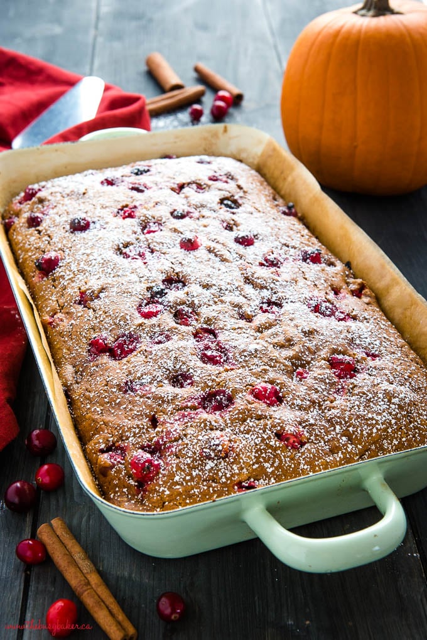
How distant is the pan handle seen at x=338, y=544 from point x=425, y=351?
about 19.6 centimeters

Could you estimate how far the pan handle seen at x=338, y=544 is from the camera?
about 63.2 centimeters

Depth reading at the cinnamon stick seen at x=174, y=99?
about 107.6 centimeters

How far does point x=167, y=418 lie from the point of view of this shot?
about 71.0 centimeters

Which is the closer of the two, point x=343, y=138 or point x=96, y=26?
point x=343, y=138

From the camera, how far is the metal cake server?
about 102.6 centimeters

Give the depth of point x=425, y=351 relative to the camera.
about 75.4 centimeters

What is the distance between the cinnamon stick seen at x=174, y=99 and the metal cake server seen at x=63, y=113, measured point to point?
about 13.3 centimeters

